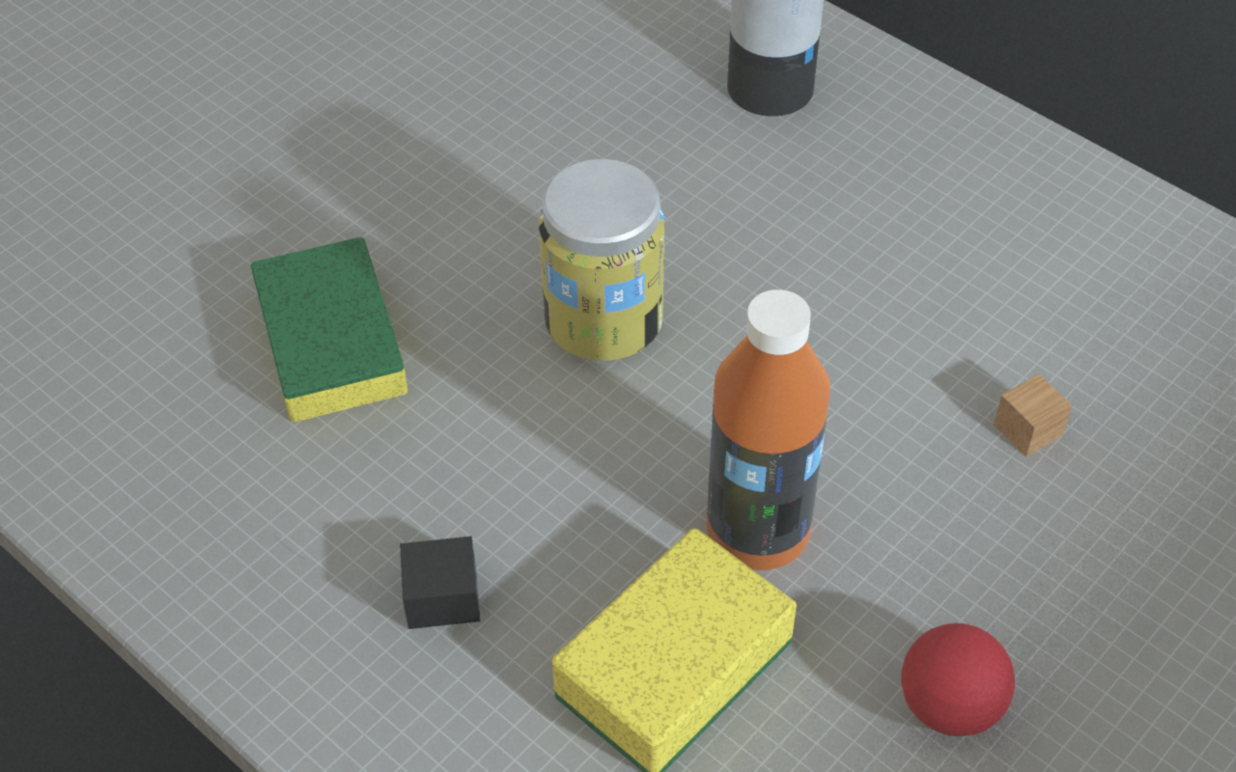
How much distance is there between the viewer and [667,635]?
0.88 m

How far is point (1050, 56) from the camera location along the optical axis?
7.319 ft

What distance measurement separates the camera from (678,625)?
34.78 inches

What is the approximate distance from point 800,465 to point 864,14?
152.0 centimetres

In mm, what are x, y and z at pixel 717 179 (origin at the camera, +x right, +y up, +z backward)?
(66, 136, -1139)

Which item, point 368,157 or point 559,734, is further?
point 368,157

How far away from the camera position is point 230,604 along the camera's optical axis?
3.081ft

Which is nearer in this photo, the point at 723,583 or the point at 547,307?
the point at 723,583

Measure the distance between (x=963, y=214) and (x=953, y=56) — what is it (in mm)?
1178

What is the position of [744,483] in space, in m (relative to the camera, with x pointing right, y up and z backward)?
(0.065, -0.051, -0.890)

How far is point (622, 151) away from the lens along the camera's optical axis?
45.52 inches

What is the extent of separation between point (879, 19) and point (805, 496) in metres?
1.49

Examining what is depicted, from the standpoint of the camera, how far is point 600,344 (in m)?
1.02

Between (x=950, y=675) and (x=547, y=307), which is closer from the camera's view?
(x=950, y=675)

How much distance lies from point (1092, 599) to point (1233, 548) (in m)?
0.09

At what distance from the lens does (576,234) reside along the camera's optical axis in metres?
0.96

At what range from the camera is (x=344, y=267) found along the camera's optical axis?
3.459ft
